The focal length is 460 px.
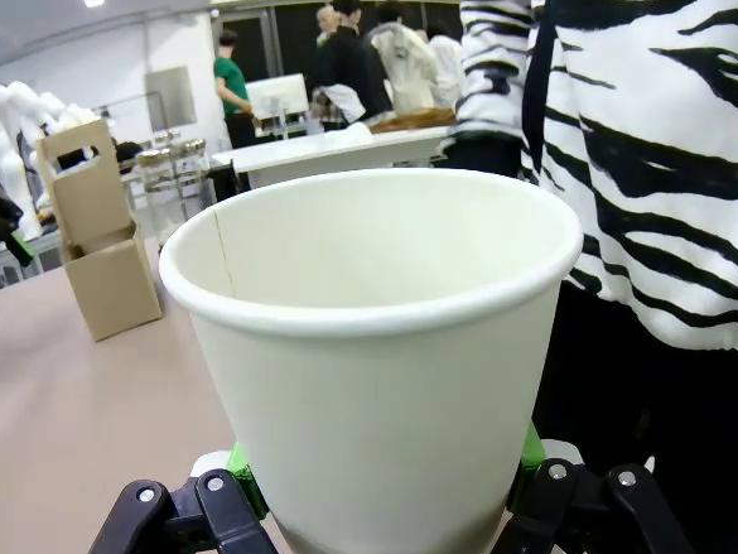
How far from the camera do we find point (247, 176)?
1.493 metres

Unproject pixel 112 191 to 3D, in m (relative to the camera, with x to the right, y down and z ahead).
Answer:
(-0.294, -0.101, 0.465)

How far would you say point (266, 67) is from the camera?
534.5cm

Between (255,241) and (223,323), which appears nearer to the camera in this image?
(223,323)

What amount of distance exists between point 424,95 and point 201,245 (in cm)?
334.3

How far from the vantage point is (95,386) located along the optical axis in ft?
1.137

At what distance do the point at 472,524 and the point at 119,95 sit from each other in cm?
621.0

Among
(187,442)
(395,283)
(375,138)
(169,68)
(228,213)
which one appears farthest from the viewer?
(169,68)

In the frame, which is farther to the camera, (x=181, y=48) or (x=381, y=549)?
(x=181, y=48)

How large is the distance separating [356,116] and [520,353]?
2.930 metres

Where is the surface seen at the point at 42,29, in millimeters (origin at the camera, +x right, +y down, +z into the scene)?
(-3904, -3027, 3909)

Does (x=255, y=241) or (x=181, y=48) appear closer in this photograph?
(x=255, y=241)

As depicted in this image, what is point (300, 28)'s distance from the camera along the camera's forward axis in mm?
5304

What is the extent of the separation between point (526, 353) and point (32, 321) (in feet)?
2.104

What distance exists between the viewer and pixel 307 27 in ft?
17.460

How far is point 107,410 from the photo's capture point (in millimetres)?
313

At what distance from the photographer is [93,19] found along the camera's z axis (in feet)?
14.017

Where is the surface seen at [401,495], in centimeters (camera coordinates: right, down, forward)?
(0.6, 4.0, 7.9)

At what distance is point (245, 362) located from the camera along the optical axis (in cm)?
7.0

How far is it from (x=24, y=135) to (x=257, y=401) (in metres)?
2.927

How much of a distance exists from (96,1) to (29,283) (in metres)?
5.092

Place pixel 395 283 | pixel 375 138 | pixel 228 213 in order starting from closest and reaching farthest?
pixel 228 213 → pixel 395 283 → pixel 375 138

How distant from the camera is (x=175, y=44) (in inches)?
196.54
